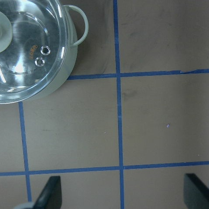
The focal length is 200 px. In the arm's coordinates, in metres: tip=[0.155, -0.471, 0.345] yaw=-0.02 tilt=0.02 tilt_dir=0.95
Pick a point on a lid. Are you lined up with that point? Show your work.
Lid: pixel (13, 57)
Going straight down, the gripper lands at: (109, 117)
Error right in the picture: about -0.190 m
Error up in the picture: about 0.136 m
Picture right, in the arm's axes = (cos(yaw), sin(yaw)) = (cos(-0.02), sin(-0.02)) = (1.000, -0.020)
Picture up, in the arm's axes = (-sin(yaw), cos(yaw)) = (0.020, 1.000)
Move = error right * picture right + error up * picture up = -0.190 * (1.000, -0.020) + 0.136 * (0.020, 1.000) = (-0.187, 0.140) m
New position = tip + move = (0.155, -0.471) + (-0.187, 0.140) = (-0.032, -0.331) m
Length of the move = sqrt((-0.187)^2 + 0.140^2) = 0.234 m
Lined up (within 0.02 m)? 0.234 >= 0.02, so no
